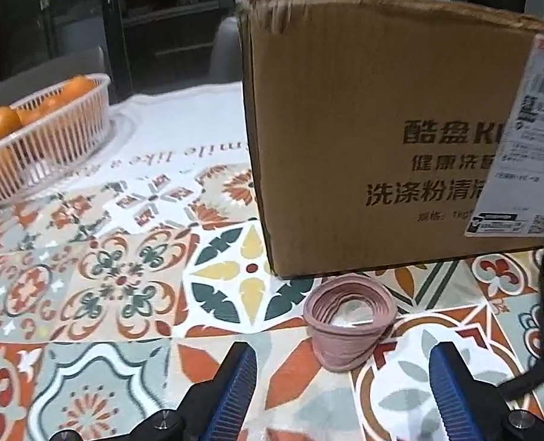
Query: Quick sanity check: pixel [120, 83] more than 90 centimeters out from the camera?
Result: yes
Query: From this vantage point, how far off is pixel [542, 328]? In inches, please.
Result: Looks like 5.7 inches.
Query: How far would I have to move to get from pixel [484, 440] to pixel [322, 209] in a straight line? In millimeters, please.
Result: It's about 136 millimeters.
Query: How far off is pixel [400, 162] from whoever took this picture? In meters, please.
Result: Its depth is about 0.165 meters.
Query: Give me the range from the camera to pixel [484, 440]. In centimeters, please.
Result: I'd estimate 5.6 centimeters.
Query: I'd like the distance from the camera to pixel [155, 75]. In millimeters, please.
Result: 3064 millimeters, roughly.
